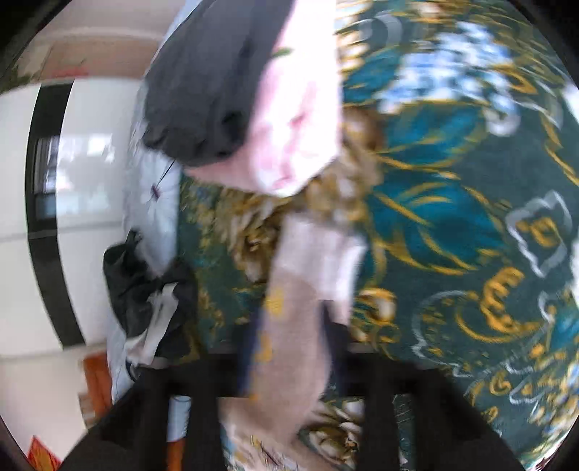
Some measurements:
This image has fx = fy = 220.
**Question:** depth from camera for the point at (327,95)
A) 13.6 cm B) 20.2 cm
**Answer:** A

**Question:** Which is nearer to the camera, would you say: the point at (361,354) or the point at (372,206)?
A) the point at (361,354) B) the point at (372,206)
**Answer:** A

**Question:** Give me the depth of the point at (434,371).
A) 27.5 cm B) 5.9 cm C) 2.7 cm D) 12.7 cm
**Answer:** B

